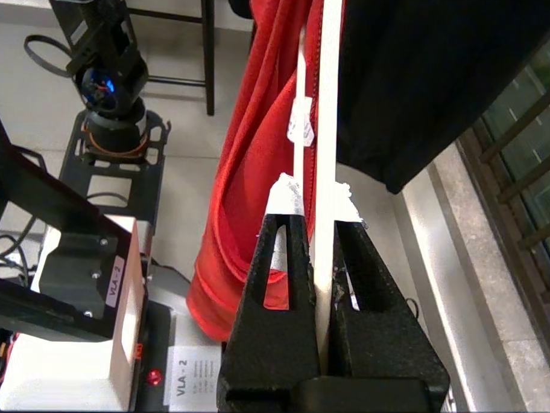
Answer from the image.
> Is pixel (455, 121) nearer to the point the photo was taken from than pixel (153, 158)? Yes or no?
yes
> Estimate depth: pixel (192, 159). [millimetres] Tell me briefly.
Looks like 1305 millimetres.
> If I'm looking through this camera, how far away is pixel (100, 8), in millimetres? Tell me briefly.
Maybe 502 millimetres.
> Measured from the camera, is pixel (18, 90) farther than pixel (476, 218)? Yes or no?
yes
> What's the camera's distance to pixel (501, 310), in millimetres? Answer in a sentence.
The camera is 848 millimetres from pixel (501, 310).
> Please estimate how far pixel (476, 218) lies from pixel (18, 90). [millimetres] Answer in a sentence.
The distance is about 1499 millimetres.
